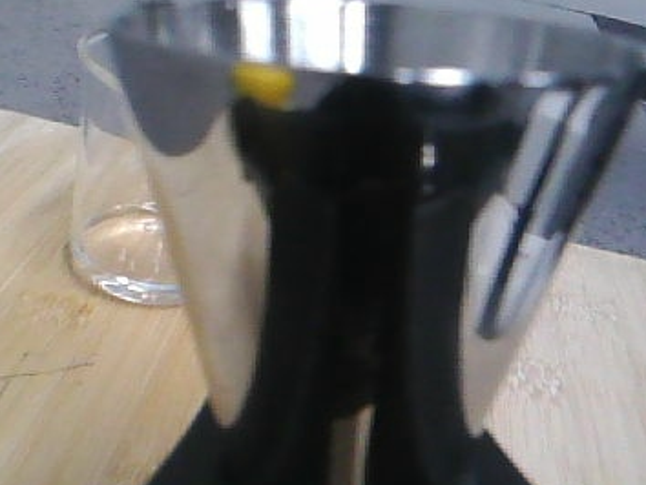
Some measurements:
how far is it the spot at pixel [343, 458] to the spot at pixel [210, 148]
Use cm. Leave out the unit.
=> 2.8
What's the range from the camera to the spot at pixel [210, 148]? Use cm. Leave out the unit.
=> 6.6
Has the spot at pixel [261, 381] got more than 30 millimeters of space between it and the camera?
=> Yes
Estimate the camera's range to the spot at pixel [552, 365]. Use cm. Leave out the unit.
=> 24.8
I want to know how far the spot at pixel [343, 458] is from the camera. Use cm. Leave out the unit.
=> 7.5
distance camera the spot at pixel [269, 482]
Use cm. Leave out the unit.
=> 8.0
